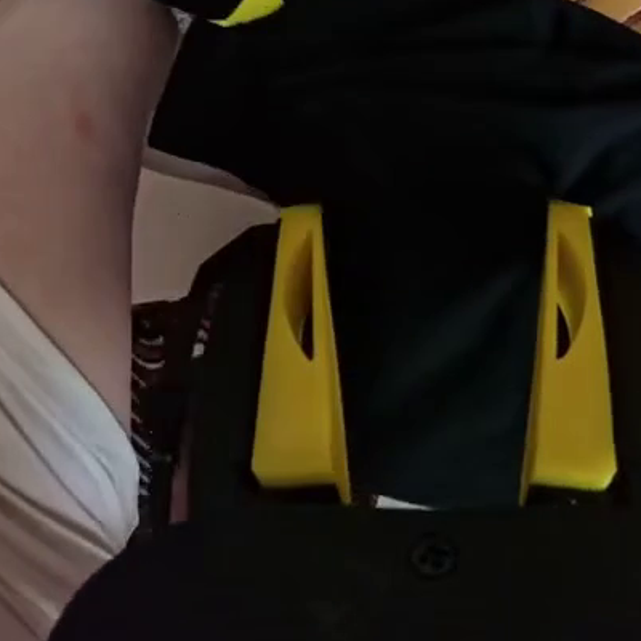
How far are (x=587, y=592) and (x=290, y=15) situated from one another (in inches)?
9.70

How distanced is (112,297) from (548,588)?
26.9 cm

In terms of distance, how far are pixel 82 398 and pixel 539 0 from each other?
0.32 meters

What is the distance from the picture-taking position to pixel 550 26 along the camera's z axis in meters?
0.16

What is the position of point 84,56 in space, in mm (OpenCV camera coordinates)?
(-152, -143, 226)

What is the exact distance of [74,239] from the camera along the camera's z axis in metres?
0.24

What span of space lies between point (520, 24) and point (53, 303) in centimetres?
27.9

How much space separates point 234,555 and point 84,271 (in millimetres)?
232

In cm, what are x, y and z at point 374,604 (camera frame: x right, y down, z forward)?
(0.4, 3.4, 5.0)

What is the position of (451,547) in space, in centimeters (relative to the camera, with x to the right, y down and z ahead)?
(1.4, 2.9, 5.2)

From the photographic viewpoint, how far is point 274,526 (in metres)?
0.06

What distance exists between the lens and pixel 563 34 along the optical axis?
16.2cm

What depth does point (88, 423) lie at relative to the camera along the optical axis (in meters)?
0.24

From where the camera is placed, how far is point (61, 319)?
23.4 cm

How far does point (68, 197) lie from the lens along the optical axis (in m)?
0.23

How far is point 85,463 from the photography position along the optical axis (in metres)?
0.24

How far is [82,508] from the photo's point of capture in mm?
234

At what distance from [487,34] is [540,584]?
21.5 centimetres
